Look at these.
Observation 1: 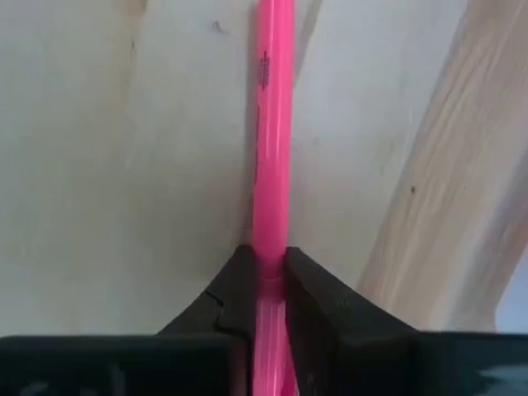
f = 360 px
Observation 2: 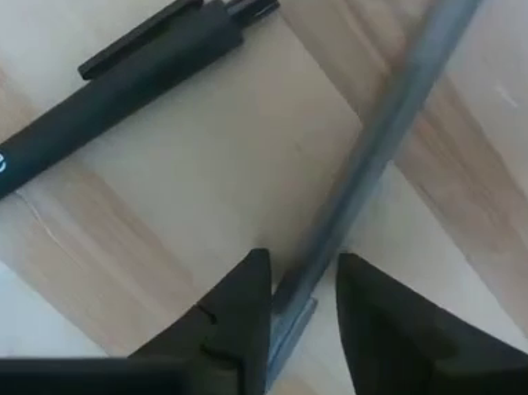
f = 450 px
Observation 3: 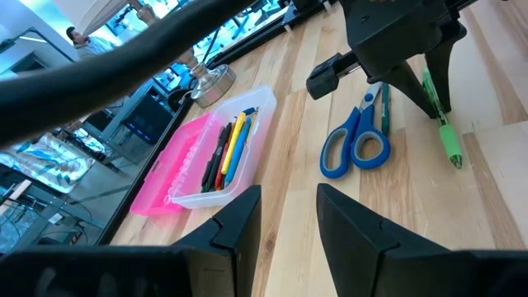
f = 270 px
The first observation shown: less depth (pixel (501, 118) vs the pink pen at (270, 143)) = the pink pen at (270, 143)
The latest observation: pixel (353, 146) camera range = 28.4 cm
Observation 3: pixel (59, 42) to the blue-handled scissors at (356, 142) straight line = 477.1 cm
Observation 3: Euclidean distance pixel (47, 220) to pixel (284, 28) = 307.3 cm
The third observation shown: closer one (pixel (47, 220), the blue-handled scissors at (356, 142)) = the blue-handled scissors at (356, 142)
